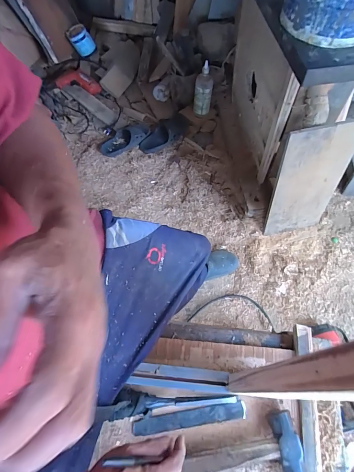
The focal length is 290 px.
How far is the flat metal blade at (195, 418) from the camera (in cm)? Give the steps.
Edge pixels: (132, 428), (245, 409)
True span ≈ 21.3 cm
Span in pixels = √((245 - 132)² + (428 - 409)²) = 115 px
Depth = focal length · true span / span in pixels = 290 · 21.3 / 115 = 53.7 cm
